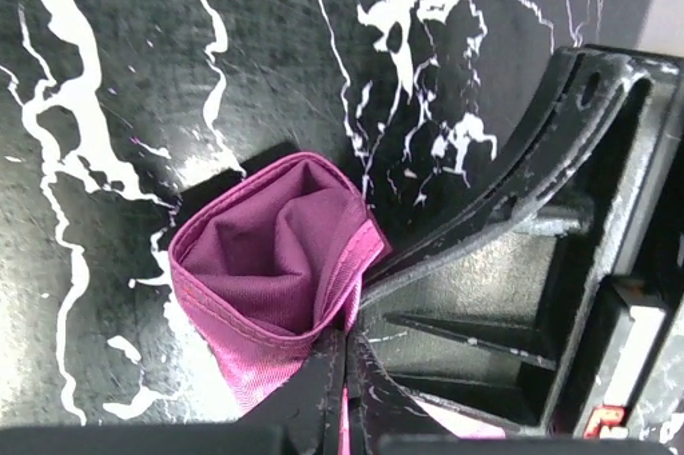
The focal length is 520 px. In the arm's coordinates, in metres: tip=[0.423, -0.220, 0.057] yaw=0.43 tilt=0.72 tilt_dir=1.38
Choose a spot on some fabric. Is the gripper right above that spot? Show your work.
Fabric: pixel (269, 264)
Spot straight below the gripper: (294, 298)
Error right in the image ≈ -0.013 m
Error up in the image ≈ 0.017 m
Image right, in the arm's axes = (cos(yaw), sin(yaw)) = (cos(0.43), sin(0.43)) = (0.909, 0.417)
Image up, in the arm's axes = (-sin(yaw), cos(yaw)) = (-0.417, 0.909)
Move = error right · image right + error up · image up = -0.013 · (0.909, 0.417) + 0.017 · (-0.417, 0.909) = (-0.019, 0.010) m
New position = tip + move = (0.423, -0.220) + (-0.019, 0.010) = (0.404, -0.210) m
Distance to move = √((-0.019)² + 0.010²) = 0.021 m
Lined up (within 0.02 m)? 0.021 ≥ 0.02, so no
